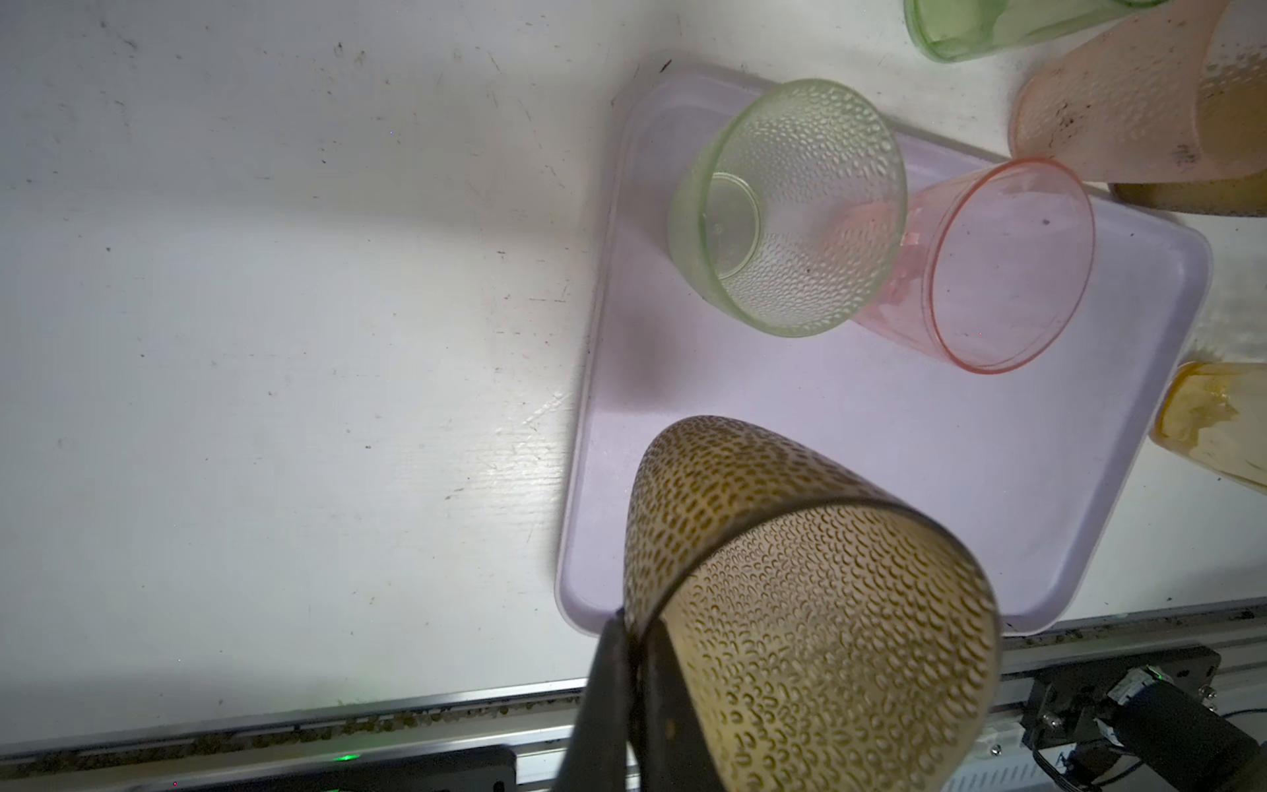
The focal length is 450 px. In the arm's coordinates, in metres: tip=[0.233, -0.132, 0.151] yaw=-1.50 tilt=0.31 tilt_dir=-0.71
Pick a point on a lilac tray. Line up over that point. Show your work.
Lilac tray: pixel (1009, 452)
Going straight down, the gripper lands at: (565, 423)
Error right in the picture ≈ 0.286 m
Error up in the picture ≈ -0.038 m
Picture right, in the arm's axes = (cos(yaw), sin(yaw)) = (cos(-1.50), sin(-1.50)) = (0.071, -0.997)
Picture up, in the arm's axes = (-sin(yaw), cos(yaw)) = (0.997, 0.071)
Move = error right × picture right + error up × picture up = 0.286 × (0.071, -0.997) + (-0.038) × (0.997, 0.071) = (-0.018, -0.288) m
New position = tip + move = (0.233, -0.132) + (-0.018, -0.288) = (0.215, -0.420) m
Distance to move = √((-0.018)² + (-0.288)²) = 0.289 m
Lined up before the move (within 0.02 m)? 0.289 ≥ 0.02, so no
